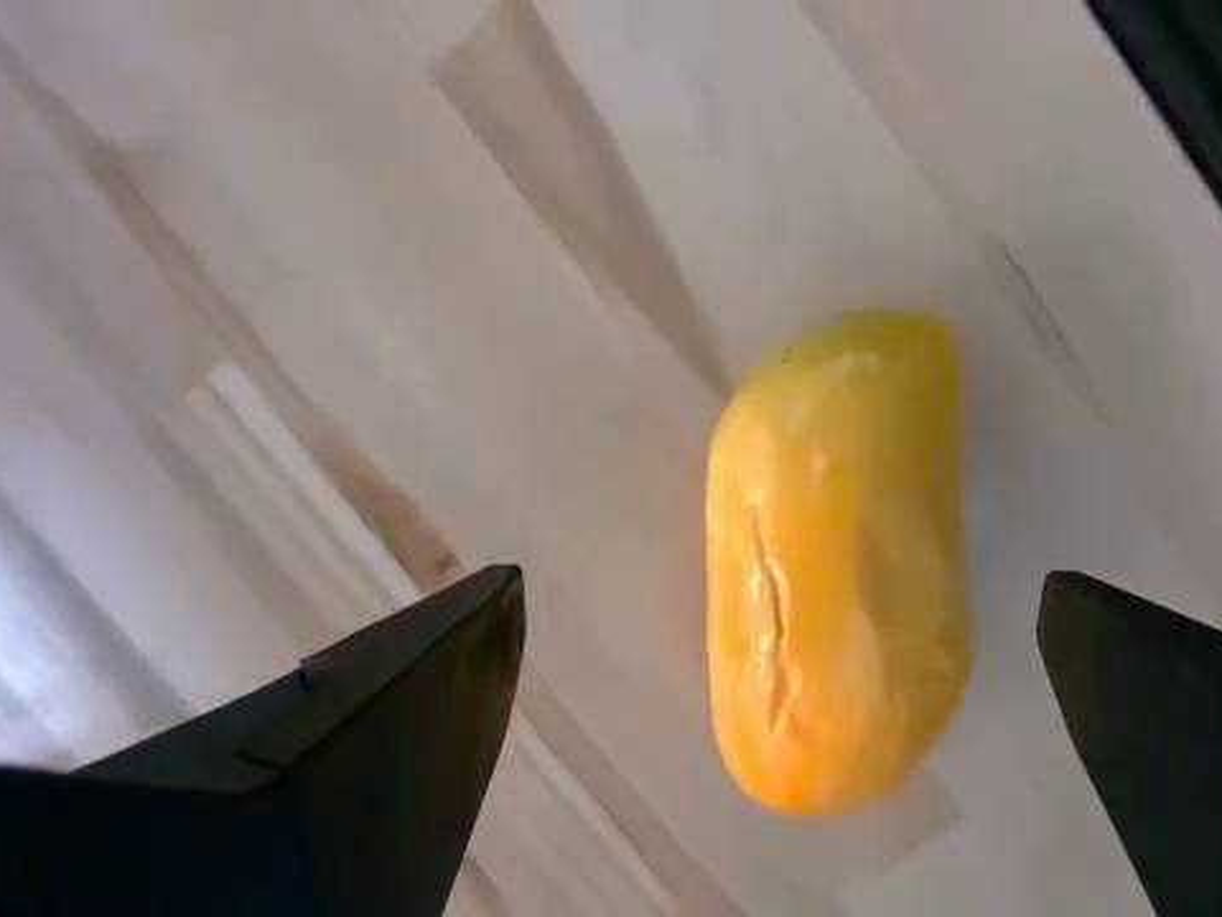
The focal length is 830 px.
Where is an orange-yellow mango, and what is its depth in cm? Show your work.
Location: (836, 592)
Opposite edges: (837, 319), (837, 811)
Apparent size = 811 - 319 = 492 px
Actual size ≈ 10.7 cm
Depth = focal length * actual size / apparent size = 830 * 10.7 / 492 = 18.1 cm
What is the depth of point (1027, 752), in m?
0.224
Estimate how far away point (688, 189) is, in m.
0.204
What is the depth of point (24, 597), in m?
0.246
